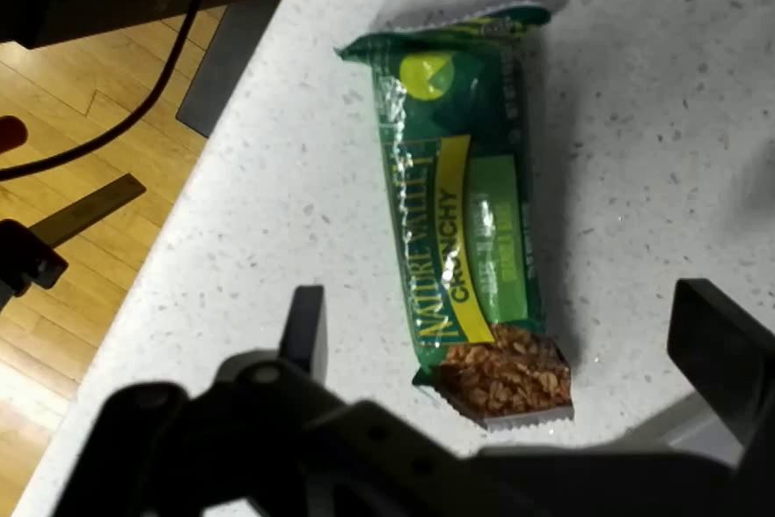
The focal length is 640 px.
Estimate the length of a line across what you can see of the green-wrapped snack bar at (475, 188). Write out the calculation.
Actual size ≈ 12.9 cm
Edges: (443, 26), (522, 424)
Size in pixels = √((522 - 443)² + (424 - 26)²) = 406 px
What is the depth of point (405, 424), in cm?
9.2
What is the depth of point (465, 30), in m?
0.17
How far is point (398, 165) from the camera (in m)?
0.18
